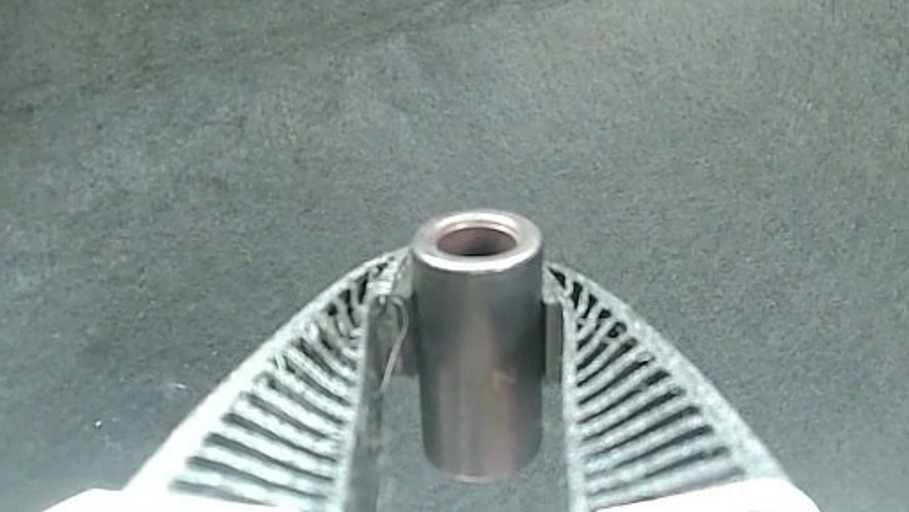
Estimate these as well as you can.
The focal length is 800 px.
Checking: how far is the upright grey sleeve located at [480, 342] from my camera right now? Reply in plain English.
From the lens, the upright grey sleeve located at [480, 342] is about 11.8 centimeters away.
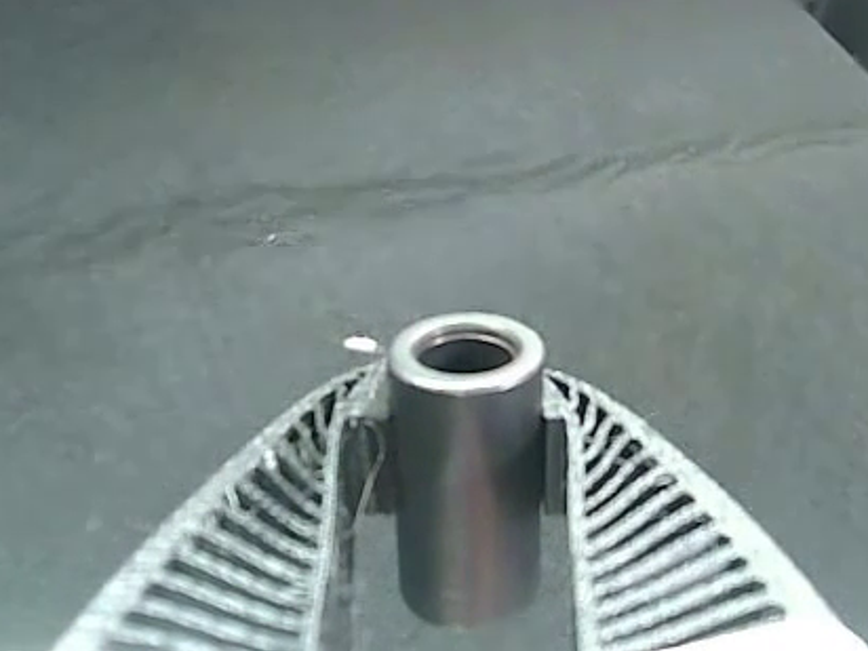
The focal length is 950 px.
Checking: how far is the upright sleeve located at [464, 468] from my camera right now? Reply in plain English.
From the lens, the upright sleeve located at [464, 468] is about 11.8 centimeters away.
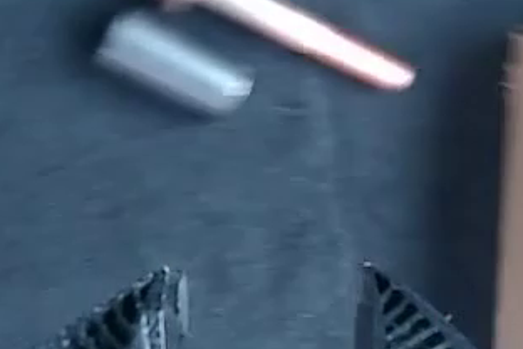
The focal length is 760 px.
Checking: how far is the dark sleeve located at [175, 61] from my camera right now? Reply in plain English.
From the lens, the dark sleeve located at [175, 61] is about 19.5 centimeters away.
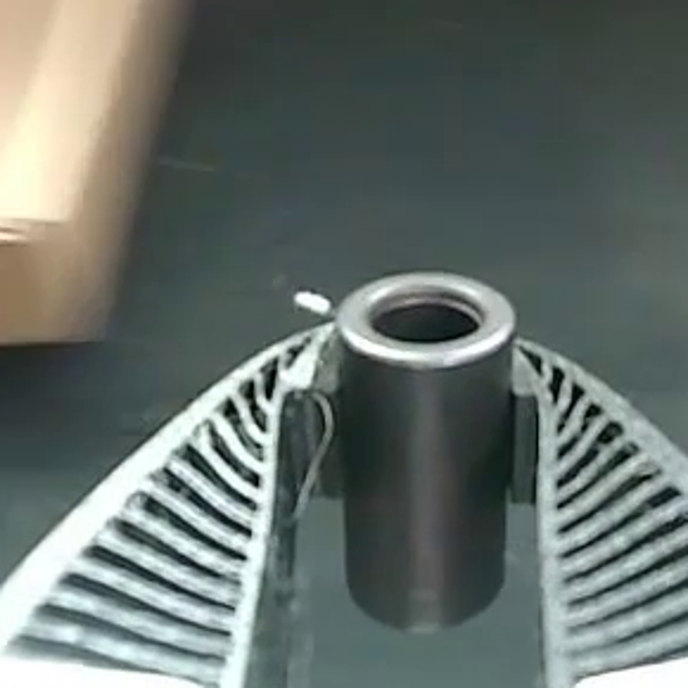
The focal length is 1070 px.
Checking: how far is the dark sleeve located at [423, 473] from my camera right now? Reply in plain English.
From the lens, the dark sleeve located at [423, 473] is about 11.9 centimeters away.
